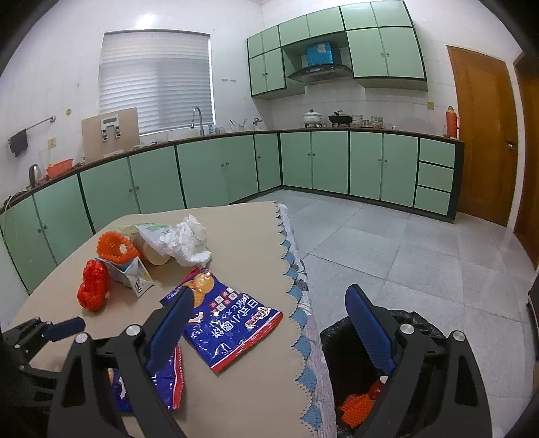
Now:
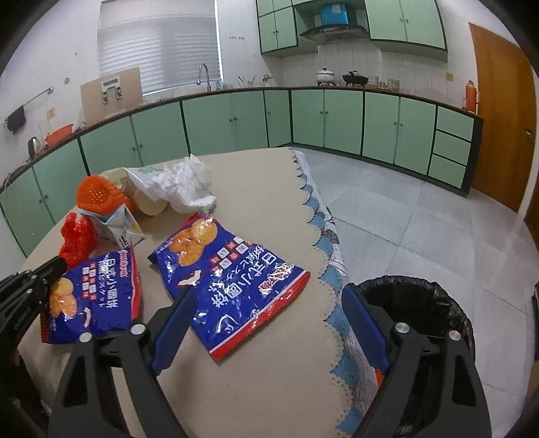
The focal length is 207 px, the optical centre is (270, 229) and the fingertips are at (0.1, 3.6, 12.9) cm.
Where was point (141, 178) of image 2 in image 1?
[150, 236]
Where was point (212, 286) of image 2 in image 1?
[211, 323]
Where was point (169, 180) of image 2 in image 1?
[175, 241]
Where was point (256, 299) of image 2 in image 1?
[243, 332]
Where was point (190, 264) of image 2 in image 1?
[195, 308]
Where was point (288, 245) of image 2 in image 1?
[268, 293]
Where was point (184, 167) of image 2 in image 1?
[184, 227]
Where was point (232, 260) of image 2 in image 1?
[226, 305]
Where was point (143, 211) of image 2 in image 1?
[150, 261]
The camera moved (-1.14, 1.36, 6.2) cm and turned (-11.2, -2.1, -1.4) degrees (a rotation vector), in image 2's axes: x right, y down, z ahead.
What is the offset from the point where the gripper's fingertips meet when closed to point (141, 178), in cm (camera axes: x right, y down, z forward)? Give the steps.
In image 1: (150, 236)
Lens distortion: too large to triangulate
Estimated depth ~ 20.4 cm
Right of the camera ~ -15.1 cm
Down from the camera ~ -5.9 cm
Offset = (right, down, depth) - fingertips = (-15.1, -5.9, 20.4) - (0.1, 3.6, 12.9) = (-15.2, -9.5, 7.5) cm
Between the fingers? no
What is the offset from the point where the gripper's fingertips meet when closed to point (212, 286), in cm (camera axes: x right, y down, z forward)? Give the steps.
In image 1: (211, 323)
Lens distortion: too large to triangulate
Estimated depth ~ 14.2 cm
Right of the camera ~ -4.2 cm
Down from the camera ~ 4.1 cm
Offset = (right, down, depth) - fingertips = (-4.2, 4.1, 14.2) - (0.1, 3.6, 12.9) = (-4.3, 0.5, 1.3) cm
Between the fingers? maybe
